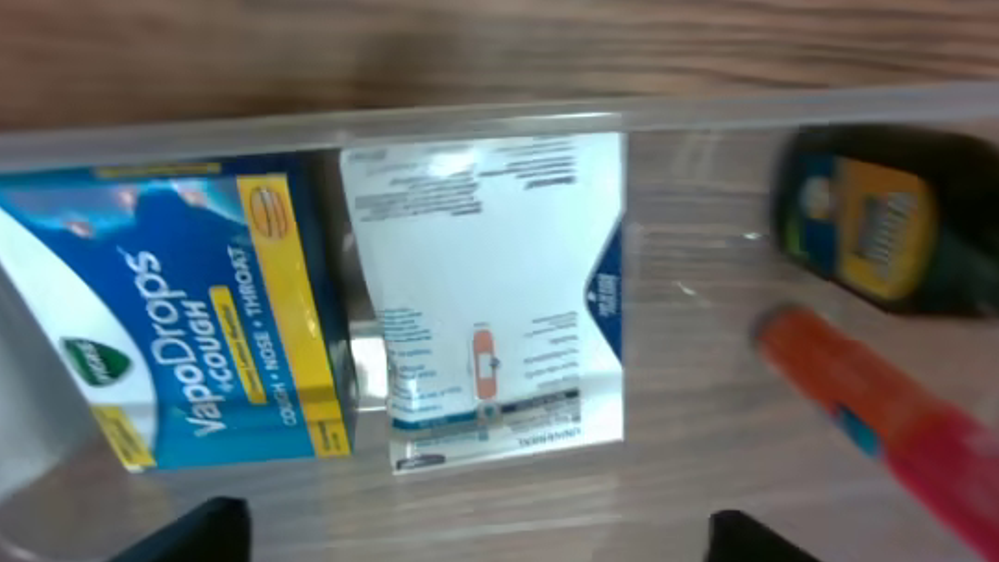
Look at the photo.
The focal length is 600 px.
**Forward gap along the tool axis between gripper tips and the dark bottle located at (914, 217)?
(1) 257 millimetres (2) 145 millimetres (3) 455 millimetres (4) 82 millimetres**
4

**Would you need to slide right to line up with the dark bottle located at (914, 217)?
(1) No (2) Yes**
2

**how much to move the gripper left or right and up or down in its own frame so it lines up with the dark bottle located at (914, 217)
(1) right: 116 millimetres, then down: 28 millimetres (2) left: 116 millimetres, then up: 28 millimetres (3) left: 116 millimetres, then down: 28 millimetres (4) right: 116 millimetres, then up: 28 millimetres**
4

